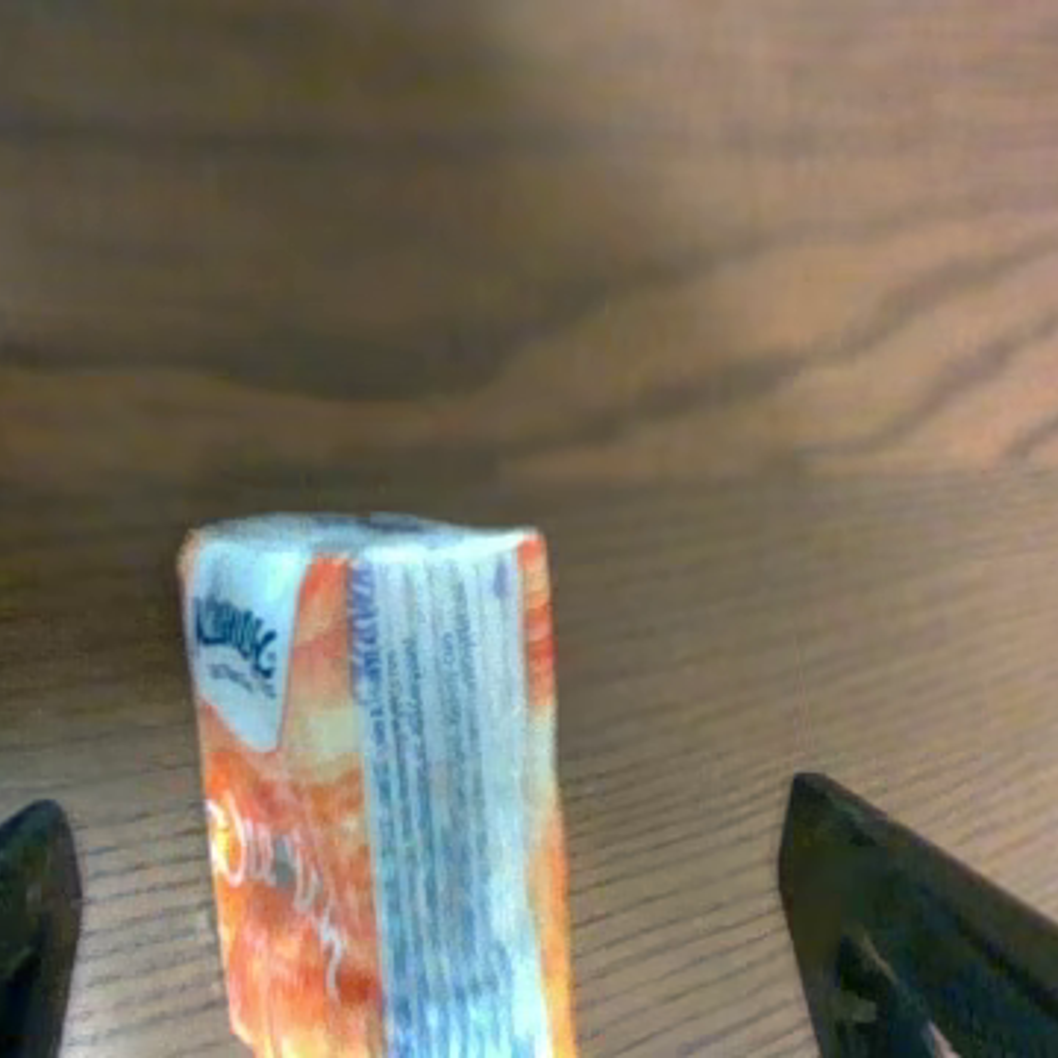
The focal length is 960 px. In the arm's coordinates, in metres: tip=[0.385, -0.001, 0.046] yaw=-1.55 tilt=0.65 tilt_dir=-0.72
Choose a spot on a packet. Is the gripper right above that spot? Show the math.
Packet: pixel (368, 633)
Going straight down, the gripper lands at: (249, 772)
Gap right in the image: about -0.009 m (measured in the arm's xy plane; from this camera angle, the point appears right of the landing spot)
Gap up in the image: about 0.025 m
Image right, in the arm's axes = (cos(yaw), sin(yaw)) = (cos(-1.55), sin(-1.55)) = (0.021, -1.000)
Image up, in the arm's axes = (-sin(yaw), cos(yaw)) = (1.000, 0.021)
Move = gap right * image right + gap up * image up = -0.009 * (0.021, -1.000) + 0.025 * (1.000, 0.021) = (0.025, 0.010) m
New position = tip + move = (0.385, -0.001) + (0.025, 0.010) = (0.410, 0.009) m
Length of the move = sqrt(0.025^2 + 0.010^2) = 0.027 m
Lined up (within 0.02 m)? 0.027 >= 0.02, so no
